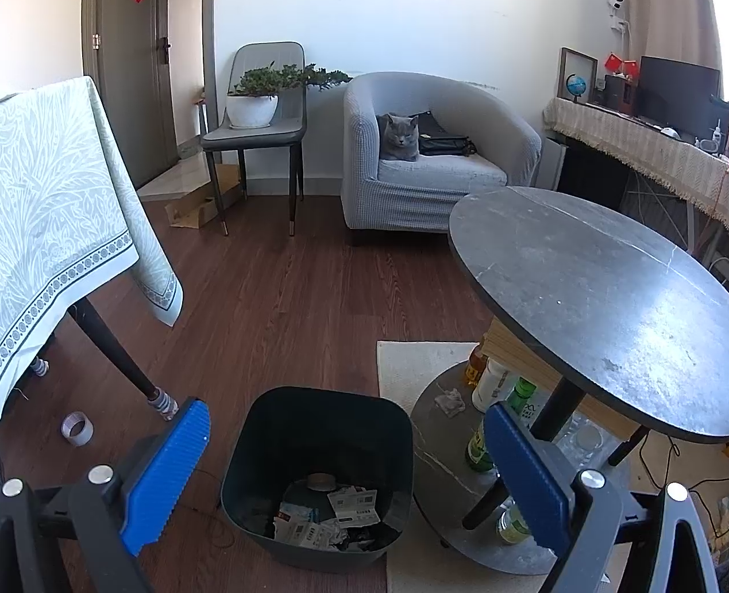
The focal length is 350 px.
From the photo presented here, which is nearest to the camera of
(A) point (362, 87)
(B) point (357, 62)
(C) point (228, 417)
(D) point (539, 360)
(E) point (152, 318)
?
(D) point (539, 360)

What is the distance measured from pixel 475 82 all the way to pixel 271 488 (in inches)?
72.36

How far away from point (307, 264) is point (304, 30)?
1148mm

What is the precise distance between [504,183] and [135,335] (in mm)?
1354

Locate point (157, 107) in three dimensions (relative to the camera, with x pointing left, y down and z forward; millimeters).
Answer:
(1514, -1419, 2016)

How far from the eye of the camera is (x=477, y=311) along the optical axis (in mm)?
1101

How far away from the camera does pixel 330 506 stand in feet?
1.909

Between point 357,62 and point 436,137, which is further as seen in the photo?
point 357,62

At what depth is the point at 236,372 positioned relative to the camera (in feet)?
2.779

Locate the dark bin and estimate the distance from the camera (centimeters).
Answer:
(317, 422), 51.9 centimeters

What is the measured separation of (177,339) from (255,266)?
17.01 inches

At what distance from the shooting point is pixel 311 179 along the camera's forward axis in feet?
5.777

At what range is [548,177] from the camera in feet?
5.144

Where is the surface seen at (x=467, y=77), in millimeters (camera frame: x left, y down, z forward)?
(-525, -1082, 1461)

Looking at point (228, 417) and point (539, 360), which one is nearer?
point (539, 360)

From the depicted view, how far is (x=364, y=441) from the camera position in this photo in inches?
21.01

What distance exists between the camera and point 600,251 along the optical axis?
0.364 m

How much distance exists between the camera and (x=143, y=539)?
0.059m
